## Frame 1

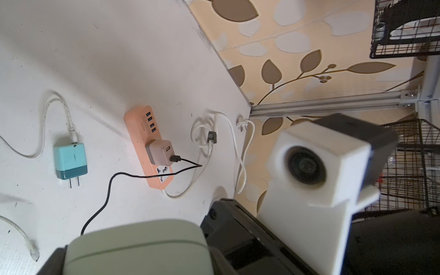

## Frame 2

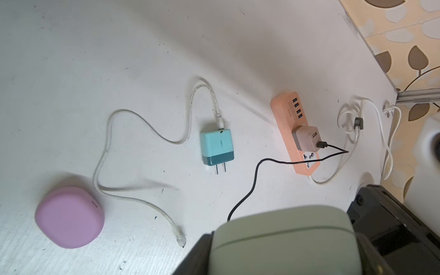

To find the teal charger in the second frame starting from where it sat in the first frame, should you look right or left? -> Right
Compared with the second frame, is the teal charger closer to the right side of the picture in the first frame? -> No
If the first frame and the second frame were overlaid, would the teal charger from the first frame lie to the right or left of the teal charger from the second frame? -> Left
